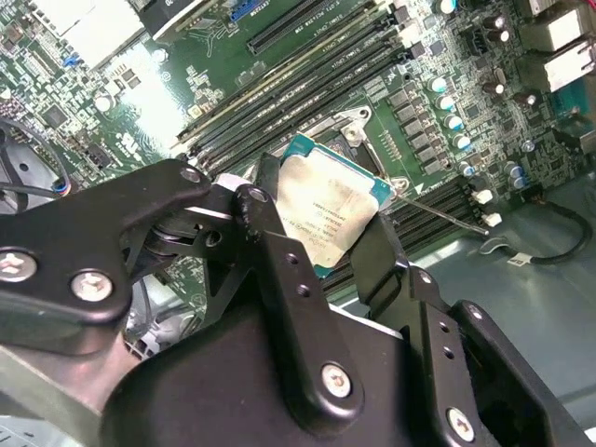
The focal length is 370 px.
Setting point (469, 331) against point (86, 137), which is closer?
point (469, 331)

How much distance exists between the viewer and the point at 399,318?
105 millimetres

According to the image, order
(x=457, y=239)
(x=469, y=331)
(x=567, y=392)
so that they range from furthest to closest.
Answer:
(x=457, y=239) > (x=567, y=392) > (x=469, y=331)

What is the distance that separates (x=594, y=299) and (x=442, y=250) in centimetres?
10.1

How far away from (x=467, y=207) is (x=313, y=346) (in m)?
0.227

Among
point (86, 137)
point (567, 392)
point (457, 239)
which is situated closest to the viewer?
point (567, 392)

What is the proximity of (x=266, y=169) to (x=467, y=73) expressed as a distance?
0.522 feet

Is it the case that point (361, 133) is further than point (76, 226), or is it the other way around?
point (361, 133)

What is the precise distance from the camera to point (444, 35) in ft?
0.692

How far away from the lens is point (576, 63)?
0.629 ft

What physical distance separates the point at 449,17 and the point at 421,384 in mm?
208

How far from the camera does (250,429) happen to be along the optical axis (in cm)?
5.5

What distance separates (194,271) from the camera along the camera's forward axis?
0.284 m

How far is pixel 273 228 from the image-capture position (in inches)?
3.90

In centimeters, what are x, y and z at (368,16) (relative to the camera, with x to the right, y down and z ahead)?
(4.0, -11.4, 20.2)

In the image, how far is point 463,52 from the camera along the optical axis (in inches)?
8.47

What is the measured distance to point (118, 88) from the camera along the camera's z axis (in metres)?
0.220

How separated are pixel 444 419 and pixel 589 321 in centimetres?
16.6

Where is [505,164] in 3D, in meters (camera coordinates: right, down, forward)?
(0.142, -0.039, 0.249)

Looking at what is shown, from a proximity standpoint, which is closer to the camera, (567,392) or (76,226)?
(76,226)

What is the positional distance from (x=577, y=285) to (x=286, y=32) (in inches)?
8.43

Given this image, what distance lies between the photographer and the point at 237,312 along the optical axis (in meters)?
0.076

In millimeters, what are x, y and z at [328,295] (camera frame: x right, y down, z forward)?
(25, 59, 294)
